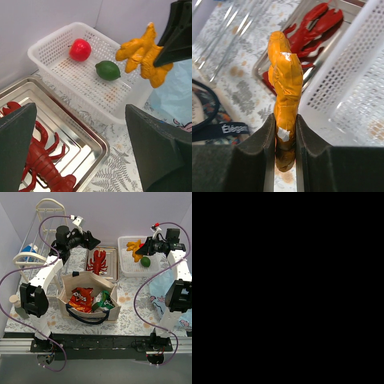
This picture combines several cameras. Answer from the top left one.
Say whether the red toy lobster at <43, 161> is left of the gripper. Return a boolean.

True

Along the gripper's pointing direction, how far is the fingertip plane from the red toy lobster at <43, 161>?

3.9 cm.

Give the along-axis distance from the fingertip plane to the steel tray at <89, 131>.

13.7 cm.

